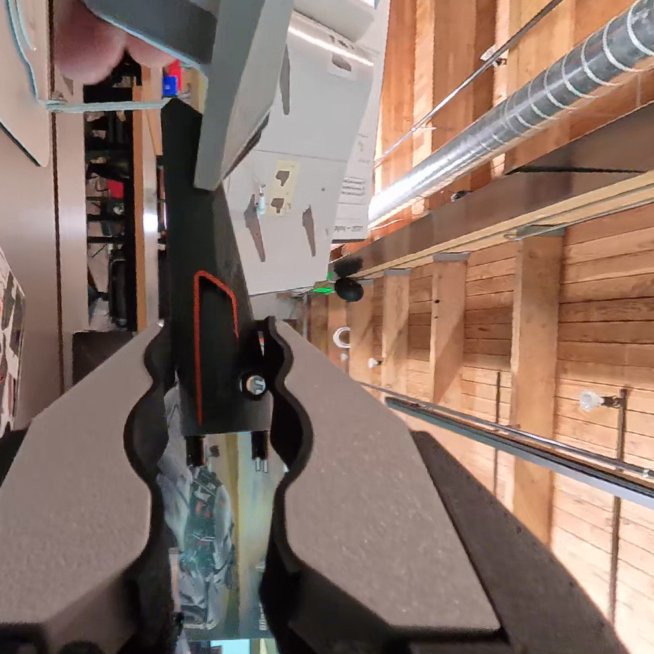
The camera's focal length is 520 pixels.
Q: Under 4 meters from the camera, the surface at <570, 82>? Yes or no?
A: Yes
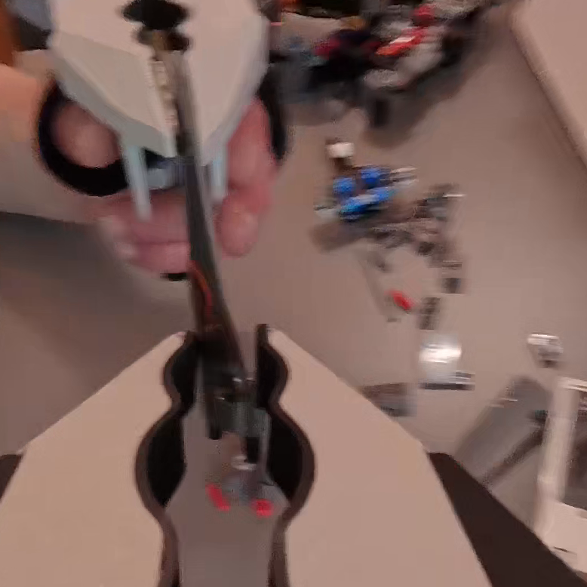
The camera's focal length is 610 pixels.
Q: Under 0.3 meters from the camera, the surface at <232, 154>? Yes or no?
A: Yes
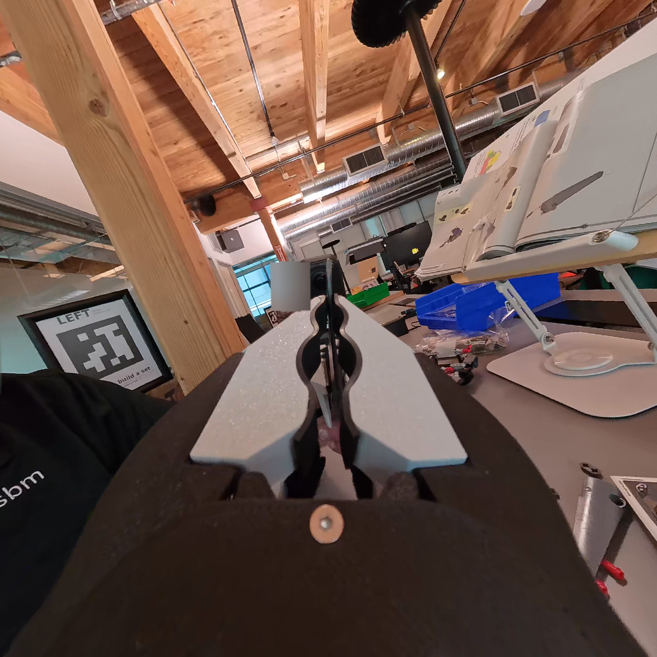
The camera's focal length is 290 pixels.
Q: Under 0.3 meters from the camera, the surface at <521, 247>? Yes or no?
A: No
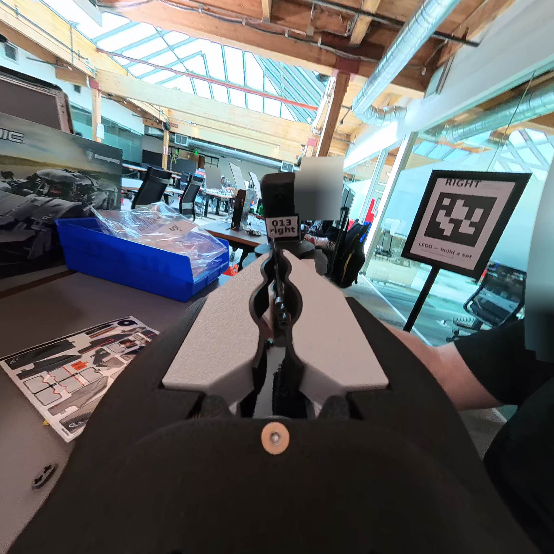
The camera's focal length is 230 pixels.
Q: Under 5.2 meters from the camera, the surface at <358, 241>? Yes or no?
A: Yes
